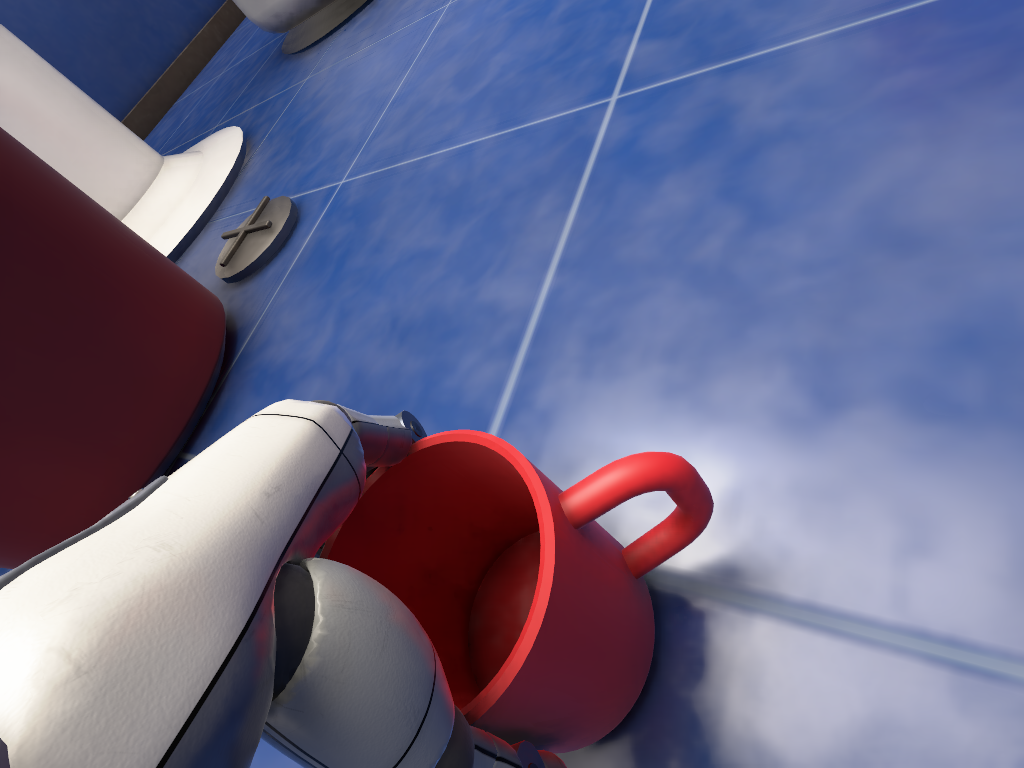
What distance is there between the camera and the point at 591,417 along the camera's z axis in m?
0.256

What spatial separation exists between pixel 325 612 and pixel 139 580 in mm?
28

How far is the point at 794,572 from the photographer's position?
182 mm

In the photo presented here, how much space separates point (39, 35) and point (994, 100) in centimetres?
193.2

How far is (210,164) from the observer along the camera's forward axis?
812 mm

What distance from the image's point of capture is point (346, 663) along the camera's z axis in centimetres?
8.7

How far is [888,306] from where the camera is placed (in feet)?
0.691

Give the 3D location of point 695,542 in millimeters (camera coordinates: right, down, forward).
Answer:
(70, 61, 203)

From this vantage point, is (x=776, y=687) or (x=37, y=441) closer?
(x=776, y=687)

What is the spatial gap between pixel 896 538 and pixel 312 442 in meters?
0.181

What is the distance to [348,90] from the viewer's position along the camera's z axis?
28.79 inches

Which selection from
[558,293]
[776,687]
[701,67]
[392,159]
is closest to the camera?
[776,687]

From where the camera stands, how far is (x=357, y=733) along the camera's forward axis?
0.289 feet

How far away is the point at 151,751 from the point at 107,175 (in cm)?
93.6

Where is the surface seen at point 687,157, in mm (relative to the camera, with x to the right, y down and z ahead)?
(104, -134, 314)

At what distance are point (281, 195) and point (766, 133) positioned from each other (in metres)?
0.566

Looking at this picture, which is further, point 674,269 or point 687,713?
point 674,269

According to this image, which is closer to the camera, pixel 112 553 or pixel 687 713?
pixel 112 553

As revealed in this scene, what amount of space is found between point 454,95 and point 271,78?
712mm

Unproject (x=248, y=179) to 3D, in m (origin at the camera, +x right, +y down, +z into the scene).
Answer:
(-0.379, -0.294, 0.763)

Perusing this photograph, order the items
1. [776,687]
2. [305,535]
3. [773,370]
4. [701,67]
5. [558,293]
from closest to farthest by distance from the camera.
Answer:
[305,535] → [776,687] → [773,370] → [558,293] → [701,67]

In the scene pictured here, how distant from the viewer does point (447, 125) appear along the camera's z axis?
1.668ft

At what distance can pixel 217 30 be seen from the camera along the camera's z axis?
164.5 cm
